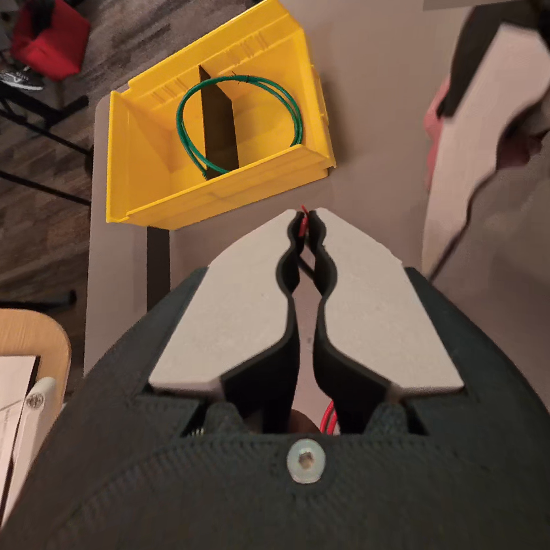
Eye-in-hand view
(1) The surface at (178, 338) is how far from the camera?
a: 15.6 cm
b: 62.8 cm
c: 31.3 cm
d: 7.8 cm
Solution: d
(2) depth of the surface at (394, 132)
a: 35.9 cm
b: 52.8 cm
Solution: a
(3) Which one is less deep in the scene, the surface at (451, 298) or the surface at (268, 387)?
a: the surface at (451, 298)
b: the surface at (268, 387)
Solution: b
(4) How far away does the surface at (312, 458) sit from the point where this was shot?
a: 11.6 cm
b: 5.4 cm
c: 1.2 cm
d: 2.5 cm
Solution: b
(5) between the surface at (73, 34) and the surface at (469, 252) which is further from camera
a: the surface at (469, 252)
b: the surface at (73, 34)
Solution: b
